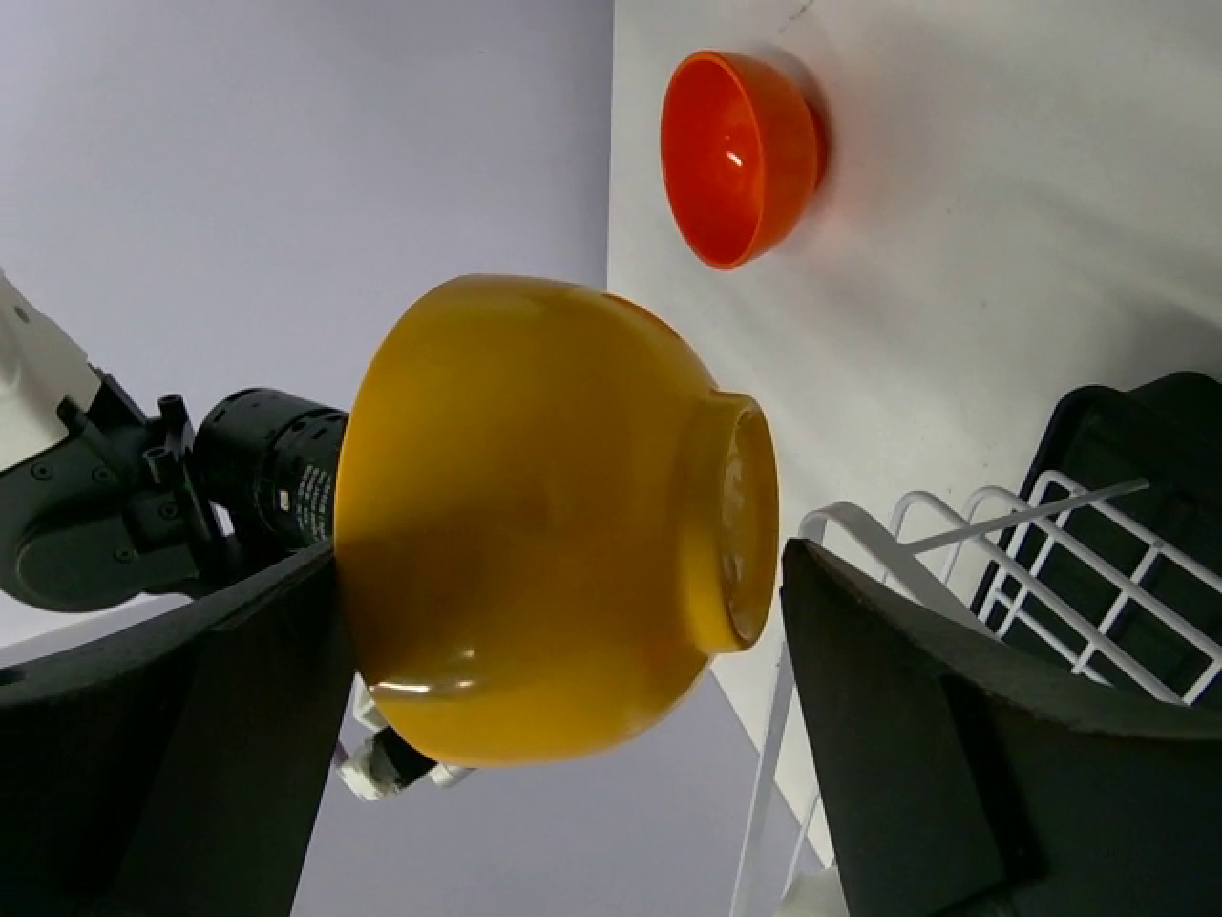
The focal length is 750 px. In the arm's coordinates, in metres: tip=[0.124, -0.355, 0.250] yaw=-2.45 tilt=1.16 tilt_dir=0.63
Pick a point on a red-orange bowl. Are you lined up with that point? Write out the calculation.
Red-orange bowl: pixel (760, 176)
Spot straight below the gripper: right of the image
Gap right in the image: about -0.207 m
Gap up in the image: about -0.048 m
Image right, in the arm's axes = (cos(yaw), sin(yaw)) = (cos(-2.45), sin(-2.45)) = (-0.770, -0.638)
Image up, in the arm's axes = (-sin(yaw), cos(yaw)) = (0.638, -0.770)
Move = gap right * image right + gap up * image up = -0.207 * (-0.770, -0.638) + (-0.048) * (0.638, -0.770) = (0.129, 0.169) m
Goal = tip + move = (0.124, -0.355) + (0.129, 0.169) = (0.253, -0.186) m
Distance to move = sqrt(0.129^2 + 0.169^2) = 0.213 m
Lined up (within 0.02 m)? 0.213 >= 0.02, so no
